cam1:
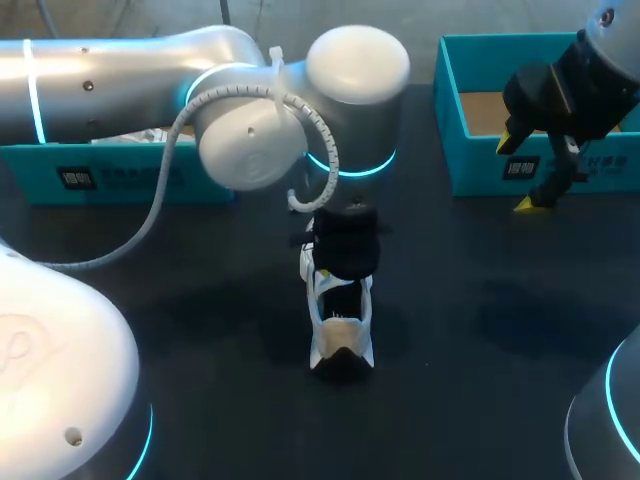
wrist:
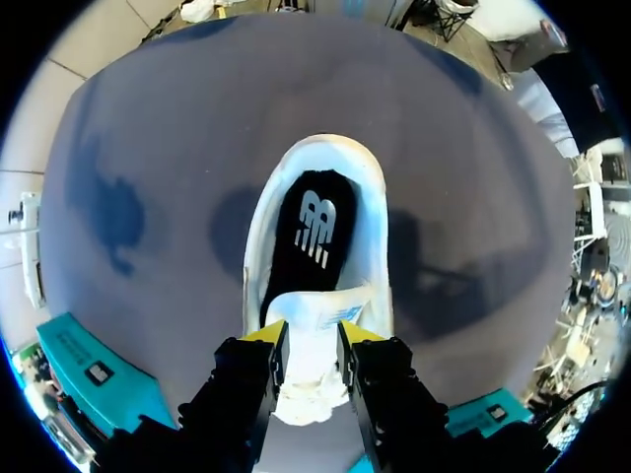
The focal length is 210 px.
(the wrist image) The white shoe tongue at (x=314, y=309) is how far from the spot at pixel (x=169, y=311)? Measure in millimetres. roughly 214 millimetres
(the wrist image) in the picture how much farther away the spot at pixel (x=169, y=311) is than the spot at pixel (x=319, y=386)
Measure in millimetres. roughly 71 millimetres
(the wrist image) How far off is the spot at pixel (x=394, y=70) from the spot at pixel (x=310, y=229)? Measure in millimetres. roughly 244 millimetres
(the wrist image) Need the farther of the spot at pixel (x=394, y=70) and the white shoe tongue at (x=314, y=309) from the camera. the spot at pixel (x=394, y=70)
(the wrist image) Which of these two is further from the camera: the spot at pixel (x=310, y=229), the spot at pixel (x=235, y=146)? the spot at pixel (x=235, y=146)
